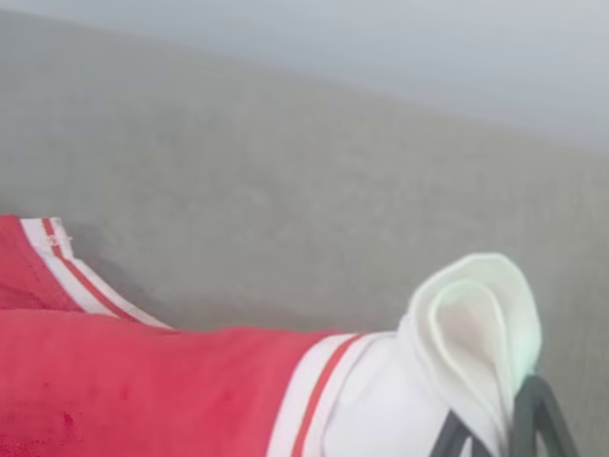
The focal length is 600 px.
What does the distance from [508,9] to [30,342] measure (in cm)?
37.3

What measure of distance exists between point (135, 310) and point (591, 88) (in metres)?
0.361

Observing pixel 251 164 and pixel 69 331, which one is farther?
pixel 251 164

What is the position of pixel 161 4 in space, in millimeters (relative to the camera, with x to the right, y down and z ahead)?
(-130, -213, 664)

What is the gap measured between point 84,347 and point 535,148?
0.246 metres

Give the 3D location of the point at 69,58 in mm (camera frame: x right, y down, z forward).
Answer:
(-157, -117, 498)

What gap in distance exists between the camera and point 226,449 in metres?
0.195

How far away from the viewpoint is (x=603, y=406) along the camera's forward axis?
234 mm

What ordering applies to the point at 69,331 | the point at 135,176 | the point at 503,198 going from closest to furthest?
the point at 69,331, the point at 503,198, the point at 135,176

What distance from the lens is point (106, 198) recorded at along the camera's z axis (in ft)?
1.293

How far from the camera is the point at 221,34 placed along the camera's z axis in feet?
2.125

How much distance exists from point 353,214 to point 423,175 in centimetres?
4.7

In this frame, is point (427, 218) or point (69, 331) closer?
point (69, 331)

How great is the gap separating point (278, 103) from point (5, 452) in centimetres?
24.9

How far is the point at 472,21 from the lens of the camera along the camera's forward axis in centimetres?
46.8

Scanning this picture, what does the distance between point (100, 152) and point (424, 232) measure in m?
0.213

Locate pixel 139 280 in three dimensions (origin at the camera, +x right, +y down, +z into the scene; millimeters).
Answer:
(-82, 28, 349)

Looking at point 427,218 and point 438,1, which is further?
point 438,1

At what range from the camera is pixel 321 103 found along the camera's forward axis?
1.317 feet

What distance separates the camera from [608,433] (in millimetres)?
227

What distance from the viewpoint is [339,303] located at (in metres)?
0.303

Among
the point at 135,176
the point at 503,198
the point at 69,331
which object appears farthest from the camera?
the point at 135,176

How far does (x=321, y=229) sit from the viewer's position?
13.19 inches
